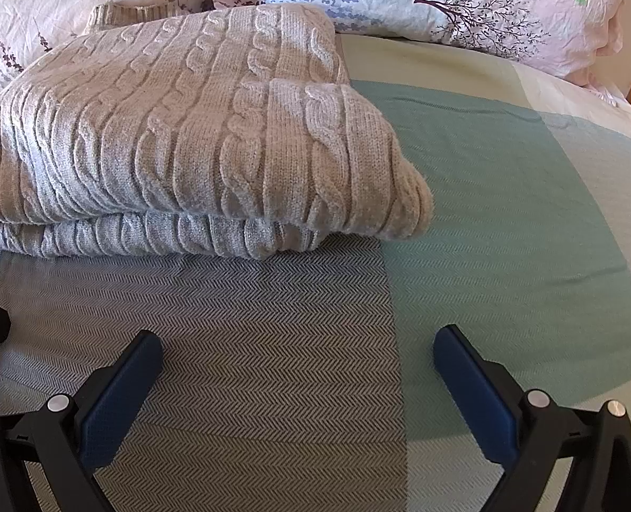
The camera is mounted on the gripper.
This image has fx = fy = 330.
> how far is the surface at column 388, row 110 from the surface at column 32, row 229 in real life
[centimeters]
About 22.6 centimeters
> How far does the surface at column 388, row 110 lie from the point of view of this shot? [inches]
About 7.8 inches
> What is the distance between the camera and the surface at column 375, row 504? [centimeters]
About 9.4 centimeters
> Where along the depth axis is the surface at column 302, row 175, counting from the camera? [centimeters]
About 10.1 centimeters
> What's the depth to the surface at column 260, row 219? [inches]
About 4.5 inches
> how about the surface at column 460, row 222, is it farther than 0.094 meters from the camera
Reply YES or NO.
YES
